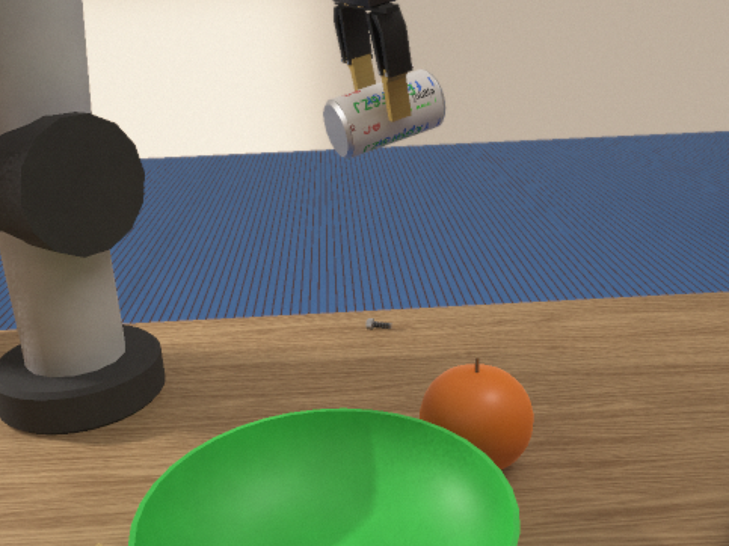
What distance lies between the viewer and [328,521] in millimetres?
441

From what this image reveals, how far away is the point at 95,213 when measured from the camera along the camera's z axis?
524 millimetres

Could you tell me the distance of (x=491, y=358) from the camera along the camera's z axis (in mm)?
638

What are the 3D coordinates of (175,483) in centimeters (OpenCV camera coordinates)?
(-10.5, 11.7, 41.9)

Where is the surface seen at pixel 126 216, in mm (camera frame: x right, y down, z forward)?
(-171, -40, 544)

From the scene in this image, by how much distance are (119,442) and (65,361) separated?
2.91 inches

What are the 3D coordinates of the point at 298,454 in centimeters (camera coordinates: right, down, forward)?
(-4.1, 11.2, 46.7)

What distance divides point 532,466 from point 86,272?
0.34 metres

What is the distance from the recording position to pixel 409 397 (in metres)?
0.58

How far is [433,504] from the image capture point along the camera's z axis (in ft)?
1.42

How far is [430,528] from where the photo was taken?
0.42 meters

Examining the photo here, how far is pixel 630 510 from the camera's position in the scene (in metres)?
0.45

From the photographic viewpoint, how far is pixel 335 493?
17.93 inches

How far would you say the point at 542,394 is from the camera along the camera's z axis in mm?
578
